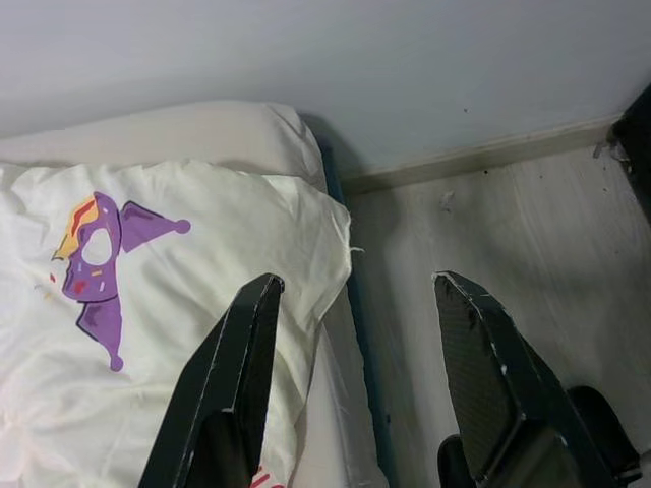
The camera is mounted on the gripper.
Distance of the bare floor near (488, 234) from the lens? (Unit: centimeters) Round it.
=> Around 76 centimeters.
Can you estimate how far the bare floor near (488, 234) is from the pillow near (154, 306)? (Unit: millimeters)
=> I get 622 millimeters.
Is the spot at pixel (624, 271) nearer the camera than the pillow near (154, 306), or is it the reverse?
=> The nearer one is the pillow near (154, 306).
